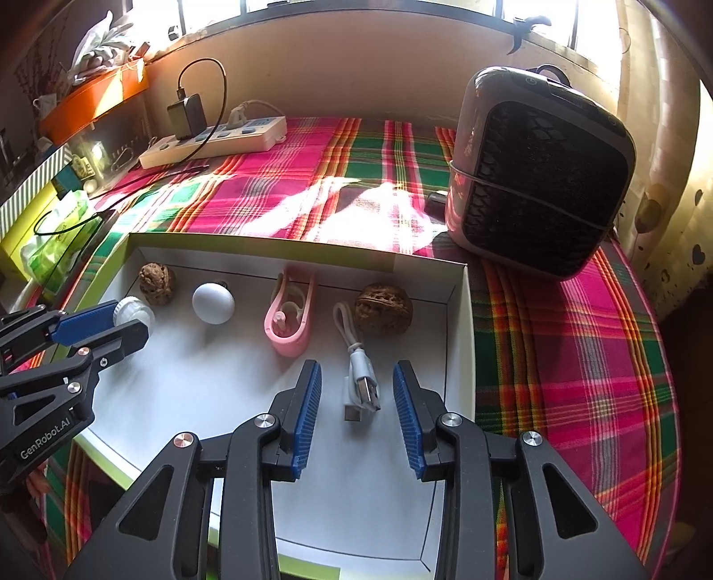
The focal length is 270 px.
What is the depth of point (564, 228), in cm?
12.5
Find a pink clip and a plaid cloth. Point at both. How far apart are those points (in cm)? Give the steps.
Pink clip: at (288, 321), depth ≈ 13.7 cm
Plaid cloth: at (570, 359), depth ≈ 13.5 cm
Offset across the image ≈ 17.7 cm
Depth offset = 13.7 - 13.5 = 0.2 cm
Total distance = sqrt(offset across the image^2 + depth offset^2) = sqrt(17.7^2 + 0.2^2) = 17.7 cm
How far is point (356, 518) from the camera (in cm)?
9.4
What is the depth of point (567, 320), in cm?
15.2
